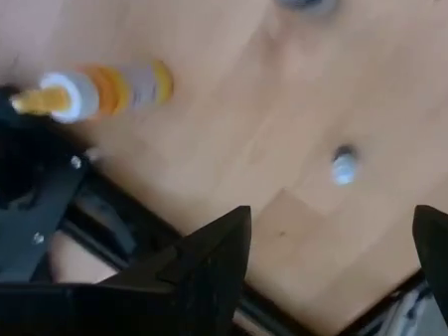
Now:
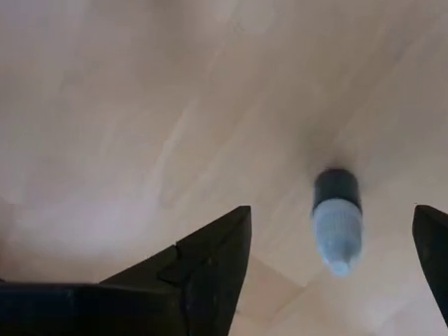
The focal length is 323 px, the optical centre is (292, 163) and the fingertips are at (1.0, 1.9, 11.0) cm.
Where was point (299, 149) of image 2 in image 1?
[329, 135]
